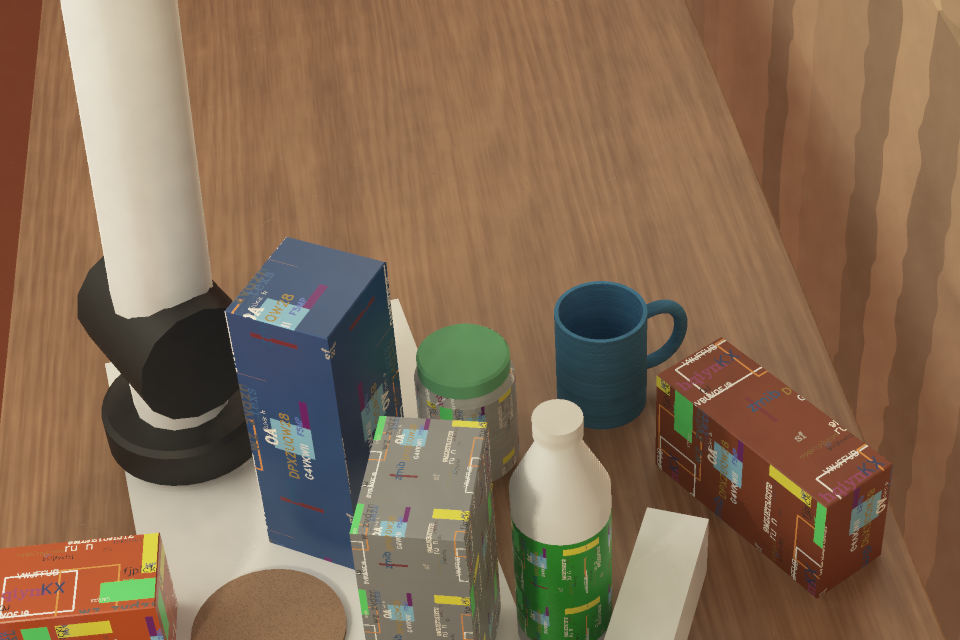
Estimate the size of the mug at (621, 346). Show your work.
True size: about 10.2 cm
Edges: (621, 284), (621, 425)
Apparent size = 425 - 284 = 141 px
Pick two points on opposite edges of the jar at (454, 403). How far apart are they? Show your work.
True size: about 6.7 cm
Edges: (417, 405), (516, 400)
Apparent size = sqrt((516 - 417)^2 + (405 - 400)^2) = 99 px
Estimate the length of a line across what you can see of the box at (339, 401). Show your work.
True size: about 10.6 cm
Edges: (244, 412), (400, 394)
Apparent size = sqrt((400 - 244)^2 + (412 - 394)^2) = 157 px
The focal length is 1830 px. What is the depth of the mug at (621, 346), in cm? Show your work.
Depth = focal length * true size / apparent size = 1830 * 10.2 / 141 = 132.4 cm
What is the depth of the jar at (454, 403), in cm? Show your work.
Depth = focal length * true size / apparent size = 1830 * 6.7 / 99 = 123.8 cm
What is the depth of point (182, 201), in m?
1.177
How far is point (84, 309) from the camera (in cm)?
127.0
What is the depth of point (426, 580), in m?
1.043
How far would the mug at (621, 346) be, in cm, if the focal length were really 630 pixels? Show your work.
Depth = focal length * true size / apparent size = 630 * 10.2 / 141 = 45.6 cm
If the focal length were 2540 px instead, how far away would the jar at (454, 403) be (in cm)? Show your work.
Depth = focal length * true size / apparent size = 2540 * 6.7 / 99 = 171.9 cm
